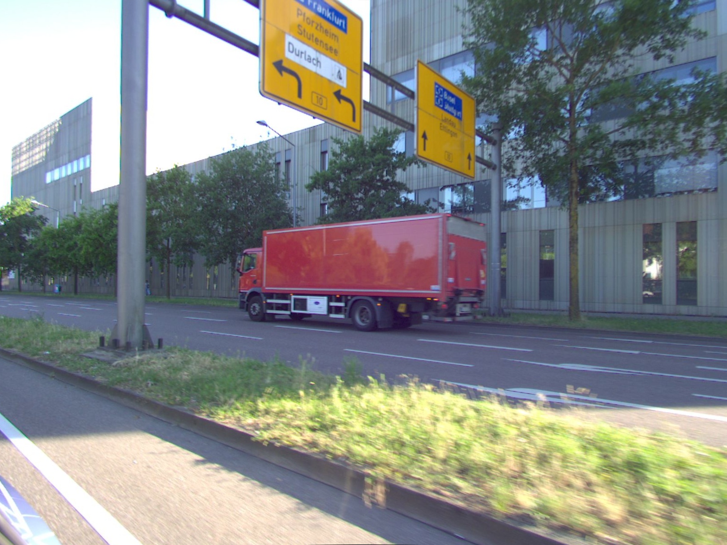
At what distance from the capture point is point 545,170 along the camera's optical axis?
2108 centimetres

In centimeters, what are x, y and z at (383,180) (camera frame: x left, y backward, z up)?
(-102, -2254, 442)

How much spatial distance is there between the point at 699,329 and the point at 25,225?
7060 centimetres

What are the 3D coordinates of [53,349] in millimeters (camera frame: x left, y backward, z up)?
(5672, -8359, -1378)

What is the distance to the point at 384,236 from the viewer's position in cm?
1367

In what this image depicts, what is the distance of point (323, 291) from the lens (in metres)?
15.2

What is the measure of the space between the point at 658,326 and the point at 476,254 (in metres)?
7.56

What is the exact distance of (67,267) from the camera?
4757cm

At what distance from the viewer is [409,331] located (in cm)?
1382

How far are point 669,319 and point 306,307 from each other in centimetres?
1417

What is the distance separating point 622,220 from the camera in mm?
21689

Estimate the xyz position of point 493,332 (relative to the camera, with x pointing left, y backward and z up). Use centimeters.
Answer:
(-438, -1526, -196)

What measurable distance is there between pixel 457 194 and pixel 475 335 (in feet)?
51.5

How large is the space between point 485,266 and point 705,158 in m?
14.9

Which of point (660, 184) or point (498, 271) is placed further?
point (660, 184)

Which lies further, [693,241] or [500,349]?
[693,241]

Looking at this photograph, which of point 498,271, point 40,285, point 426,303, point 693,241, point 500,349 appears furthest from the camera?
point 40,285

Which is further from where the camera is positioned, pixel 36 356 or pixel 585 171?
pixel 585 171

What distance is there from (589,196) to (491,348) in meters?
10.4

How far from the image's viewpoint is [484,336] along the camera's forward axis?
13.8 metres

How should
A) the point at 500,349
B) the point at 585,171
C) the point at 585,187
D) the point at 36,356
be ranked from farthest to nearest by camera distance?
the point at 585,171
the point at 585,187
the point at 500,349
the point at 36,356

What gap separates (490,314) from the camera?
12299 mm

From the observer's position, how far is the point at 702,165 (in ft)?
65.3
